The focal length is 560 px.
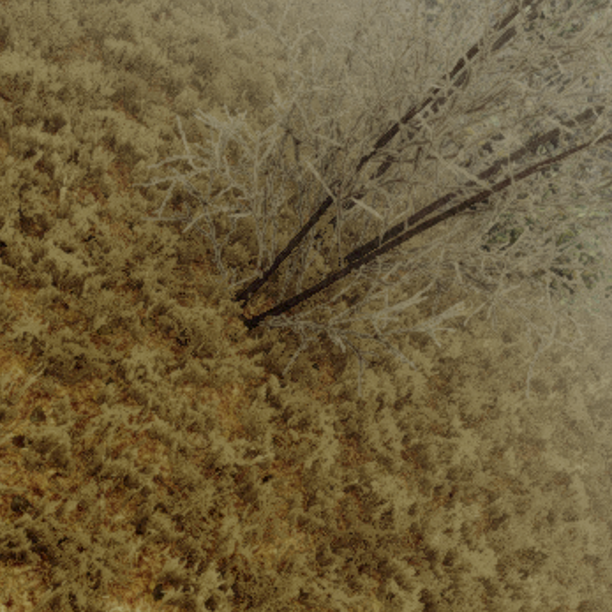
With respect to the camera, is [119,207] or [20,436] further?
[119,207]

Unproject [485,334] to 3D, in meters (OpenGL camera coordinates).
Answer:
(3.15, -0.48, -9.47)

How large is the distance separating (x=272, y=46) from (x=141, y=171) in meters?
5.46

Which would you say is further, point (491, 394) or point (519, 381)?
point (519, 381)

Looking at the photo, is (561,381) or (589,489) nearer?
(589,489)

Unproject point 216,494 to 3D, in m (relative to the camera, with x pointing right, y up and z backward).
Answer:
(-0.80, -1.77, -5.61)

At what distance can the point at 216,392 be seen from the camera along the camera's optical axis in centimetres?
647

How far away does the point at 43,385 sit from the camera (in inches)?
216

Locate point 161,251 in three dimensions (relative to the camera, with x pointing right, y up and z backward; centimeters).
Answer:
(-172, 69, -723)

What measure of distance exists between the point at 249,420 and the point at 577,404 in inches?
260

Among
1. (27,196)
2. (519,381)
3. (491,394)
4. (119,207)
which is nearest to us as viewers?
(27,196)

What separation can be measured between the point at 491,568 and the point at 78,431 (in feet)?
15.3

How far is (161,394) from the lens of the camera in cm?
604

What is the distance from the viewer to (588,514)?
7.99 m

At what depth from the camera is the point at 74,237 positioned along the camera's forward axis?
664 centimetres

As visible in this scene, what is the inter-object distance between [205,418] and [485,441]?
417 cm

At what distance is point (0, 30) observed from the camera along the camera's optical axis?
7808 millimetres

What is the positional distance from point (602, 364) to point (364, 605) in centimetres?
823

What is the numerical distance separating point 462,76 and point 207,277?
4078mm

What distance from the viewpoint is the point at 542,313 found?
11.1 metres

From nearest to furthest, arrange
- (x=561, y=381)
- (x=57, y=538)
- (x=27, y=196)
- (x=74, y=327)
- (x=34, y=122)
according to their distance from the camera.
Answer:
1. (x=57, y=538)
2. (x=74, y=327)
3. (x=27, y=196)
4. (x=34, y=122)
5. (x=561, y=381)

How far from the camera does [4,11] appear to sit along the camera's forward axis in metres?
7.48

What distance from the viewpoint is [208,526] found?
203 inches
